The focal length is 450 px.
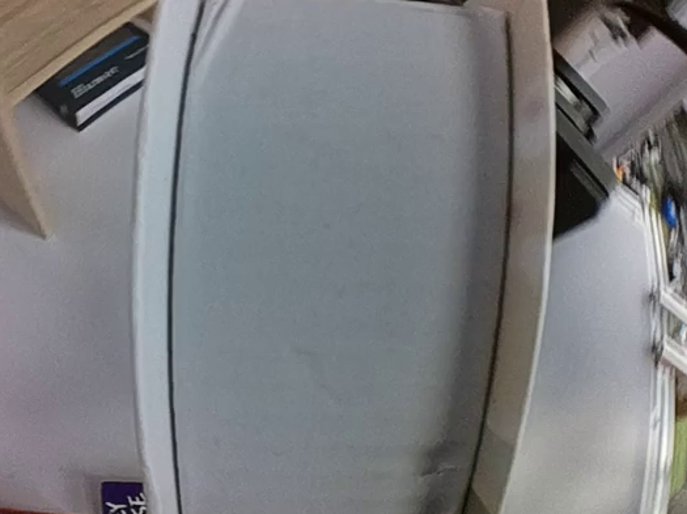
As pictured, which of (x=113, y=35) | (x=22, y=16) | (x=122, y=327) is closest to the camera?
(x=22, y=16)

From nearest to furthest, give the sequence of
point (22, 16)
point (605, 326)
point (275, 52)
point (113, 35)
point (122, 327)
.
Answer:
point (275, 52) → point (22, 16) → point (122, 327) → point (113, 35) → point (605, 326)

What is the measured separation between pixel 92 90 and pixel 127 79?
5.4cm

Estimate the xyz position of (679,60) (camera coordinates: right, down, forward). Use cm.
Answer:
(59.2, -32.9, 57.0)

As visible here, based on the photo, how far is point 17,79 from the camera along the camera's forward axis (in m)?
0.258

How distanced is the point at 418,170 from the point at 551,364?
0.627 m

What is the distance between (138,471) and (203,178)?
414 mm

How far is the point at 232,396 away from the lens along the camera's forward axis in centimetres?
6.2

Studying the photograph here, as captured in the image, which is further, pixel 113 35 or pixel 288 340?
pixel 113 35

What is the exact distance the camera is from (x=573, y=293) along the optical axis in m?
0.670

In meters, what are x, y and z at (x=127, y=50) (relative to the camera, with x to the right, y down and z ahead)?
(-0.301, -0.288, 0.526)

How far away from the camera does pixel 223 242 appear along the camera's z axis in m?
0.060

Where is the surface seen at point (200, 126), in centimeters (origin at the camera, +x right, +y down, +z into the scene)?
(-2.0, -1.8, 5.9)

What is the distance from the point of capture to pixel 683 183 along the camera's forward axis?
113.88 inches

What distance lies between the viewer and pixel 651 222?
0.887 metres

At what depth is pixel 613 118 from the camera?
715 millimetres

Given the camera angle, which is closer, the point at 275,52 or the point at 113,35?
the point at 275,52

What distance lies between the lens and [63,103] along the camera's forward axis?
0.461m

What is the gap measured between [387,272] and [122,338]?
42.7 cm

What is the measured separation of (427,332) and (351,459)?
23 mm

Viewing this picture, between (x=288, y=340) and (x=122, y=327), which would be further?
(x=122, y=327)

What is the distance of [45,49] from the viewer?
27.7 cm

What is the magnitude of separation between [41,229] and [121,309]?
5.04 inches
